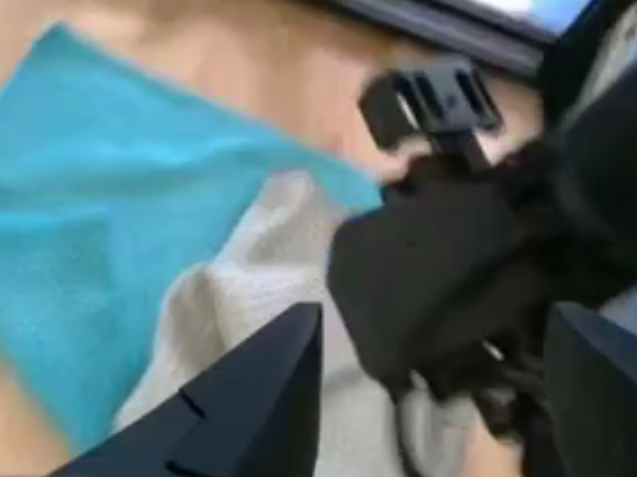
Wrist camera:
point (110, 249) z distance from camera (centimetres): 42.8
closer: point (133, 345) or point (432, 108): point (432, 108)
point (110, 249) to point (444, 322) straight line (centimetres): 26.7
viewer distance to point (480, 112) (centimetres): 29.0
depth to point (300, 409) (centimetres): 8.5
